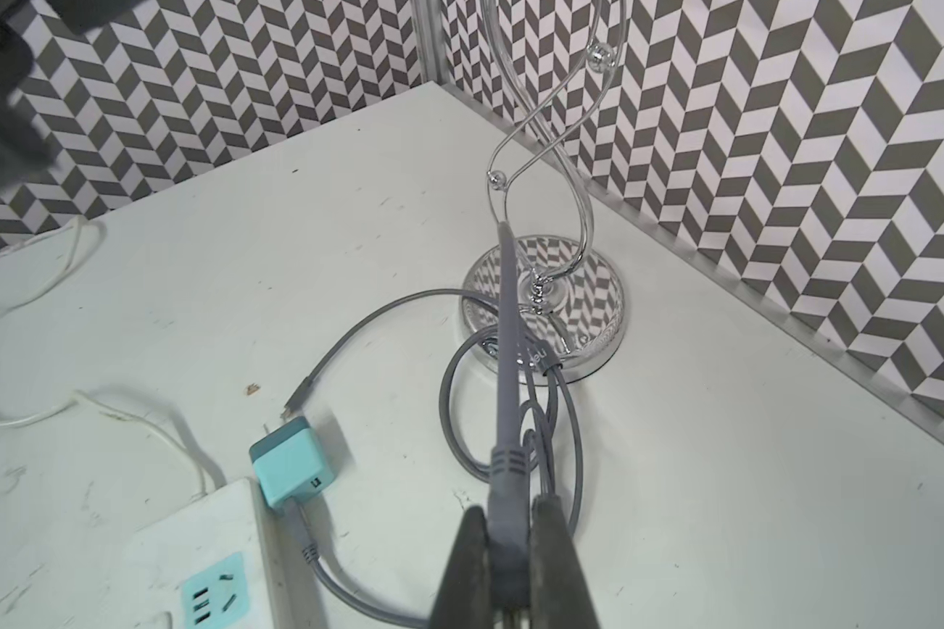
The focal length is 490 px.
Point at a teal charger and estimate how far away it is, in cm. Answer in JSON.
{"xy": [289, 459], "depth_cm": 32.8}
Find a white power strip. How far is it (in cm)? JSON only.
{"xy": [212, 616], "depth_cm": 27.1}
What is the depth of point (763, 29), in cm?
33.1
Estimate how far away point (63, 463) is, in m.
0.360
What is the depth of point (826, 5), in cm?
29.7
